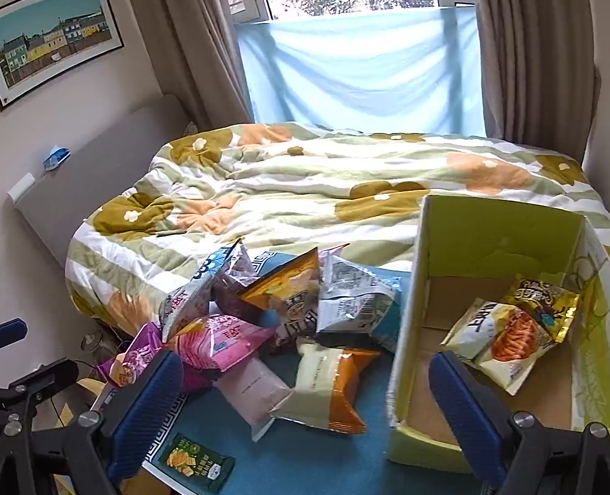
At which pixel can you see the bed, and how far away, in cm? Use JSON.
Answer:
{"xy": [352, 175], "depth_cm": 100.6}

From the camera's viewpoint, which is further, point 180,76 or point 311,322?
point 180,76

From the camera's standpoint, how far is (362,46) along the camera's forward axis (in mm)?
1234

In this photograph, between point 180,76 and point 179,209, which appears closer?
point 179,209

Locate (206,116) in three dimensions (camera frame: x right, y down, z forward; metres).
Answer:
(-0.540, -0.736, 1.544)

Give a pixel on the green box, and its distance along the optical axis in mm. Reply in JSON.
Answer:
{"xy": [494, 246], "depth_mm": 372}

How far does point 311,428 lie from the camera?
305mm

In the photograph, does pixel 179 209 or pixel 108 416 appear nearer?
pixel 108 416

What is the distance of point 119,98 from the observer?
123.2 cm

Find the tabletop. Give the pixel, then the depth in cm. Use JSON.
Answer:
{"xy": [352, 467], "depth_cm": 26.1}

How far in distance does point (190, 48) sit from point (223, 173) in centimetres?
73.6

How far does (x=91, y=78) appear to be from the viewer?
1049 mm

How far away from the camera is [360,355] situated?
12.66 inches

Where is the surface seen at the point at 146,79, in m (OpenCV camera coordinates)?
(-0.867, -0.949, 1.359)

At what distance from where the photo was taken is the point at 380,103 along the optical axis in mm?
1393

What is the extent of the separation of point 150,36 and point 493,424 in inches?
75.20

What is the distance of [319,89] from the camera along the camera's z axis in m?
1.453

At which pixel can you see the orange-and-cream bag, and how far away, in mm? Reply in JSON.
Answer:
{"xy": [328, 389], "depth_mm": 284}

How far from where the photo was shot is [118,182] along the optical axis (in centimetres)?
116.3

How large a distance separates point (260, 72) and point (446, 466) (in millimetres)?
1759

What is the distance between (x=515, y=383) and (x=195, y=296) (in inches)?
15.80
